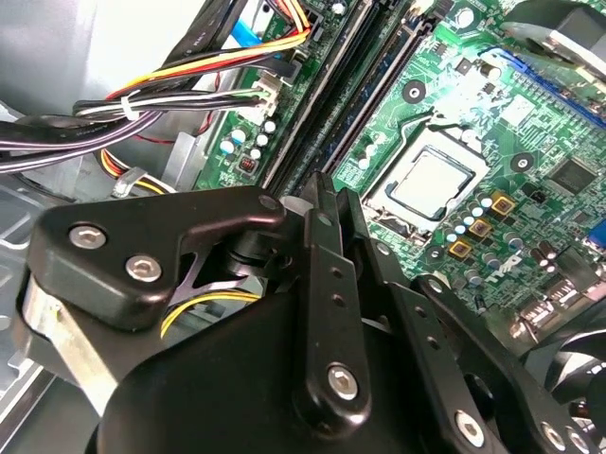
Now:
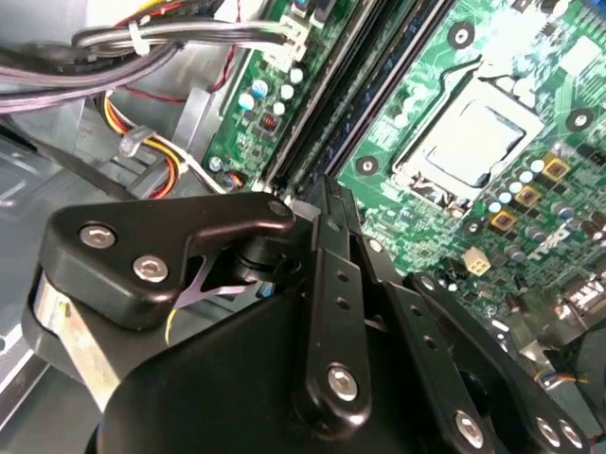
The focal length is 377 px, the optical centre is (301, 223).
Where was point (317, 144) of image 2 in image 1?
[292, 181]
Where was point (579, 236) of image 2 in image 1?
[530, 262]
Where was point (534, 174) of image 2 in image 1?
[485, 209]
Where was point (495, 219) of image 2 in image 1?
[453, 248]
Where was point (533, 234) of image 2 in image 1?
[488, 260]
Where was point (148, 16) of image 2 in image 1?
[136, 89]
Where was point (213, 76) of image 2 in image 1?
[198, 121]
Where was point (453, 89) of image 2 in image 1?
[409, 136]
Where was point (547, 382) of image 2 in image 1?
hidden
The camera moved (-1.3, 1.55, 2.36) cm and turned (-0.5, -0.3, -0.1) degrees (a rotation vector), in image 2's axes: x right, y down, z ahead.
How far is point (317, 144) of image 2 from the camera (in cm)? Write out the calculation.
Same point in image 1: (292, 181)
Lens distortion: small
Corrected for the turn = (292, 181) rotated by (0.5, 0.3, 0.1) degrees = (294, 178)
Parallax in y = 178 - 144 = 34 px
Pixels from centre = 178 - 223 = -45 px
Depth = (focal length × move down - pixels from centre × move ahead) / parallax = (377 × 1.55 - (-45) × 2.36) / 34 = (584.35 - (-106.2)) / 34 = 690.55 / 34 = 20.3 cm
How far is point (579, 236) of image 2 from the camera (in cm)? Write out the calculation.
Same point in image 1: (530, 262)
Lens distortion: small
Corrected for the turn = (530, 262) rotated by (0.5, 0.3, 0.1) degrees = (532, 259)
Parallax in x = 532 - 579 = -47 px
Pixels from centre = 532 - 301 = 231 px
Depth = (focal length × move right - pixels from centre × move ahead) / parallax = (377 × (-1.3) - 231 × 2.36) / (-47) = (-490.1 - 545.16) / (-47) = -1035.26 / (-47) = 22.0 cm
